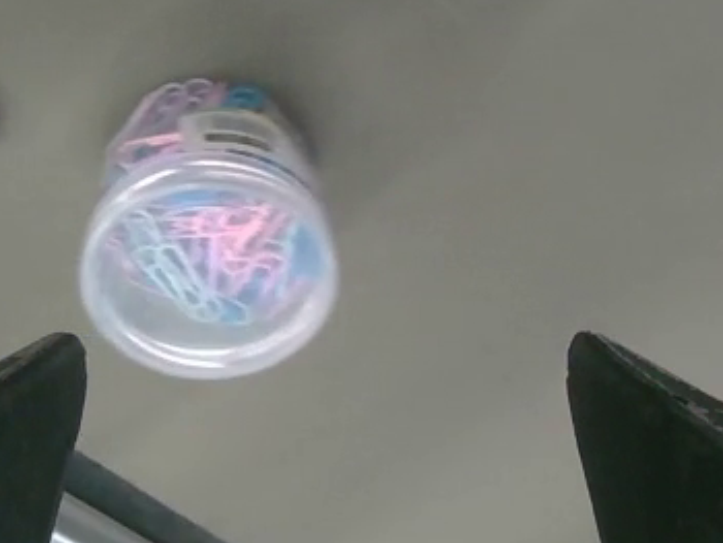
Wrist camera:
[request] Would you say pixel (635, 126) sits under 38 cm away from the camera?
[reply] Yes.
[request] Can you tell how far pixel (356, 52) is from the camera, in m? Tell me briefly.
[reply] From where the picture was taken, pixel (356, 52) is about 0.212 m away.
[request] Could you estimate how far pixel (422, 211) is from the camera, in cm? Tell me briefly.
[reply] The distance from the camera to pixel (422, 211) is 24.7 cm.
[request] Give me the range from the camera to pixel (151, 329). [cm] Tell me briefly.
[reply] Along the camera's viewing axis, pixel (151, 329) is 19.5 cm out.
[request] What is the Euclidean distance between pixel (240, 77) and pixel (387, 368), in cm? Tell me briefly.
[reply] The direct distance between pixel (240, 77) and pixel (387, 368) works out to 11.9 cm.
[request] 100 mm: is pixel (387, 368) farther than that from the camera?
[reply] Yes.
